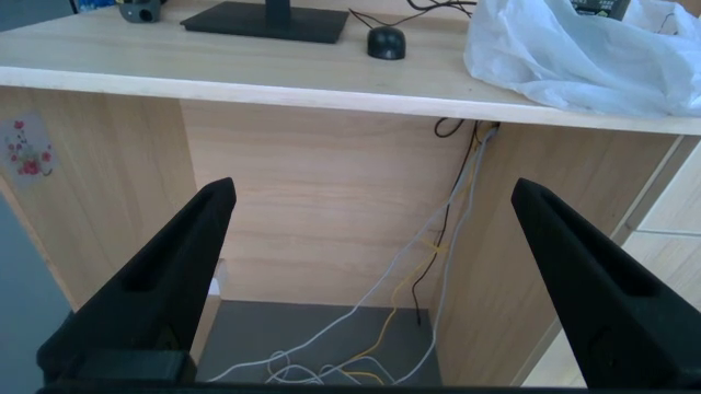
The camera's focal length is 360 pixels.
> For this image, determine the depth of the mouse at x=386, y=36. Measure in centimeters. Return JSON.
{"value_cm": 45.7}
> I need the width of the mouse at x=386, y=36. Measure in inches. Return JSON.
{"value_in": 2.0}
